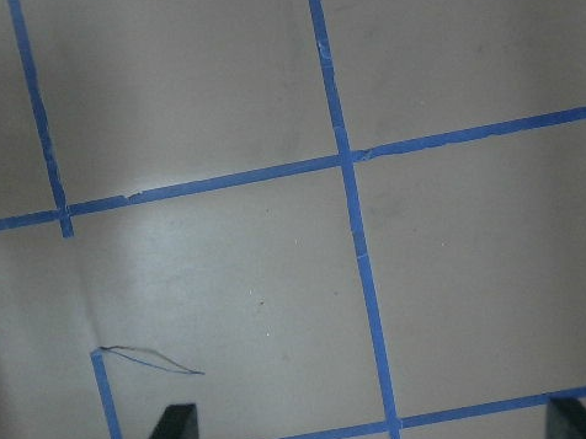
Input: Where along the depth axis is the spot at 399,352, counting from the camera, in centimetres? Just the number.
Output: 50.0
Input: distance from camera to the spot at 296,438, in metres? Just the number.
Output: 0.519
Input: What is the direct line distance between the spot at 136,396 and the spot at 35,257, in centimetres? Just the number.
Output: 15.1
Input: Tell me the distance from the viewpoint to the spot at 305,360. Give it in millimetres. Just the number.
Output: 507
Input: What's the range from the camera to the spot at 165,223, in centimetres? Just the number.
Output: 49.8
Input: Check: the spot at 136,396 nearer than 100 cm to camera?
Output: Yes.
